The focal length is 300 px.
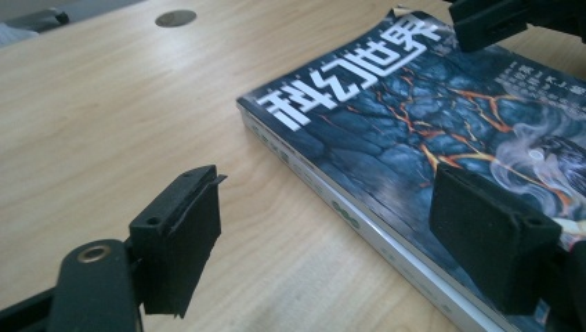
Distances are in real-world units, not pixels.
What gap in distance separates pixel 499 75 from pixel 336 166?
150 millimetres

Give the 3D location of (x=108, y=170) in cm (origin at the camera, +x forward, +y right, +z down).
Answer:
(20.5, -12.7, 0.3)

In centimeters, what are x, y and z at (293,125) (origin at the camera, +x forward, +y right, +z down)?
(18.9, 0.0, -2.6)

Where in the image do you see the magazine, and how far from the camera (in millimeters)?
(444, 125), 185 millimeters

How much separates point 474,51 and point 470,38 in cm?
2.6

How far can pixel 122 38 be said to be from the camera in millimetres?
334

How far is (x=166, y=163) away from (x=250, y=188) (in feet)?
0.214

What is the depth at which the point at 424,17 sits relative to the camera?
10.29 inches

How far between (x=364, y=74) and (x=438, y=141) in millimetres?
80

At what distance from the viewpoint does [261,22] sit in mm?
345

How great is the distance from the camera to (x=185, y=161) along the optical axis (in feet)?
0.681

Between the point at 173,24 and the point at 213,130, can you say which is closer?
the point at 213,130

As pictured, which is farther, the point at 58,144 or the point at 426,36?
the point at 426,36

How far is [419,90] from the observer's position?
0.688 feet

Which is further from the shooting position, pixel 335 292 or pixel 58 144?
pixel 58 144

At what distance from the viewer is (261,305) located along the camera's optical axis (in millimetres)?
144

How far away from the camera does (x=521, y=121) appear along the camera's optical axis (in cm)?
18.5

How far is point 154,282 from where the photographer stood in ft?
0.217
